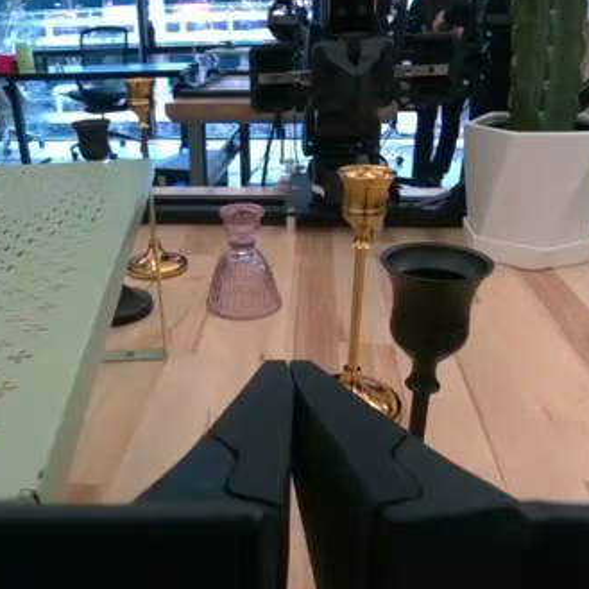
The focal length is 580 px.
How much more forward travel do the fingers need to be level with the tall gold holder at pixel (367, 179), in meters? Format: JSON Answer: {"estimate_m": 0.238}
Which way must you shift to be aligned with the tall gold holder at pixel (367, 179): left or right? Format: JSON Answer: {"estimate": "right"}
